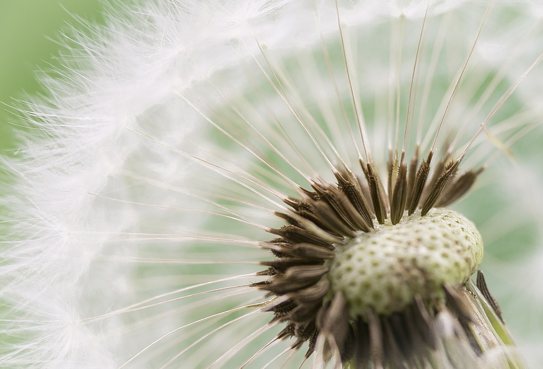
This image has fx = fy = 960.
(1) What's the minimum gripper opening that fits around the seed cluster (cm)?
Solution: about 1.5cm
